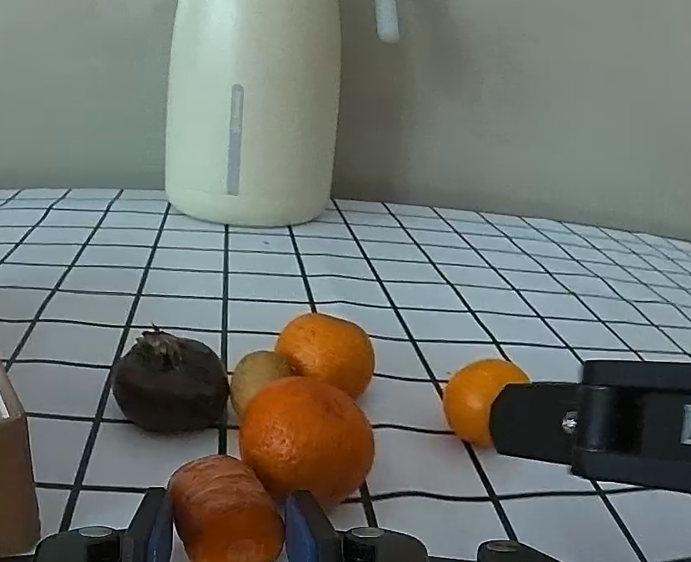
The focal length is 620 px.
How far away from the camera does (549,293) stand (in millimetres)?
410

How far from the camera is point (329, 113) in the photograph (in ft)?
1.537

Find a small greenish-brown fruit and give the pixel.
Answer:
(258,373)

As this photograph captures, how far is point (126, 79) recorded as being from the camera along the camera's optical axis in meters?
0.528

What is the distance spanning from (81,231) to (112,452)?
0.259 m

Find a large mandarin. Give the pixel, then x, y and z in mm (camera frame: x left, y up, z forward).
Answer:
(306, 439), at (10, -45, 171)

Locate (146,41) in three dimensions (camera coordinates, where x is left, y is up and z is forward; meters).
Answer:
(0.172, 0.225, 0.520)

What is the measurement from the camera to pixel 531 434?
13.0cm

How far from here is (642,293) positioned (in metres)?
0.444

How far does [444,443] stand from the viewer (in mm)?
233

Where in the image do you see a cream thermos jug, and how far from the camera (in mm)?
(256,56), 415 mm

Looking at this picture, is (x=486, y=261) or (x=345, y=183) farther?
(x=345, y=183)

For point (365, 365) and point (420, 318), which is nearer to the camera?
point (365, 365)

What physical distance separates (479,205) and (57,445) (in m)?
0.512

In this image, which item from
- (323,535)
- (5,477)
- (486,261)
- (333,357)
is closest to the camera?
(323,535)

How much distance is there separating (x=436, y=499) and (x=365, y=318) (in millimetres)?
144

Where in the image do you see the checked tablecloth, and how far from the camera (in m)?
(523,281), 0.427 m

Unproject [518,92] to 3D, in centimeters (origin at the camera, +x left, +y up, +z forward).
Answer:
(-18.0, 19.1, 59.5)

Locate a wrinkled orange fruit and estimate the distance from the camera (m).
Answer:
[227, 514], 0.130 m

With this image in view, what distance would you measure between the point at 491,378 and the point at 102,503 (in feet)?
0.473

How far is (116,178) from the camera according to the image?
1.824 feet

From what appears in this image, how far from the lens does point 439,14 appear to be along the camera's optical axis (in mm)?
557
